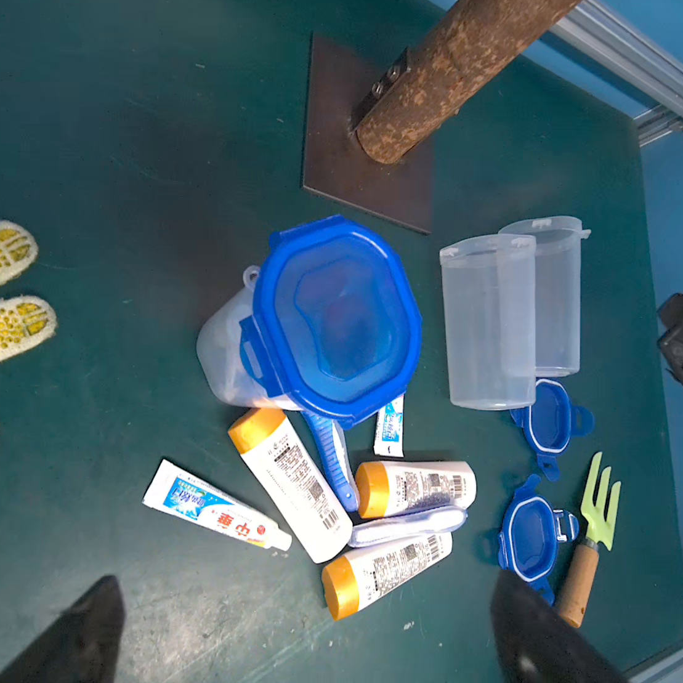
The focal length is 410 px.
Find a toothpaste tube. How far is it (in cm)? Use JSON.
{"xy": [178, 494], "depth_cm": 27.5}
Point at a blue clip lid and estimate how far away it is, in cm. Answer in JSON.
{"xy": [334, 327], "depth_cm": 19.5}
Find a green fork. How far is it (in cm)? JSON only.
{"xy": [601, 509], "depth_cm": 49.2}
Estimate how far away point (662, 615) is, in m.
0.546
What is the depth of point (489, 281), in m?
0.371
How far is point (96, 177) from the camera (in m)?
0.275
